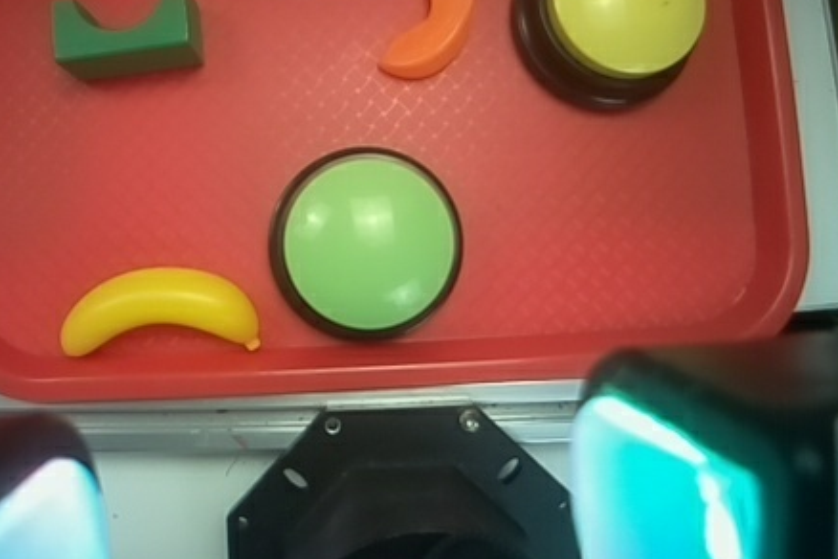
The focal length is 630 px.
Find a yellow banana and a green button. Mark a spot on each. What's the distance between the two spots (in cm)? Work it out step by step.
Yellow banana: at (157, 311), depth ~ 26.6 cm
Green button: at (366, 240), depth ~ 25.8 cm
Gap across the image ~ 9.3 cm
Depth gap = 26.6 - 25.8 = 0.8 cm
Straight-line distance = sqrt(gap across the image**2 + depth gap**2) = sqrt(9.3**2 + 0.8**2) = 9.3 cm
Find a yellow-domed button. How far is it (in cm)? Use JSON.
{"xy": [624, 4], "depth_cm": 26.5}
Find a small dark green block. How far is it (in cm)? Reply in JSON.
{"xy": [125, 33], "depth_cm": 26.6}
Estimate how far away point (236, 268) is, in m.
0.29
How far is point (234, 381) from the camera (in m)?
0.27
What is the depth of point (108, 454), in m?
0.29
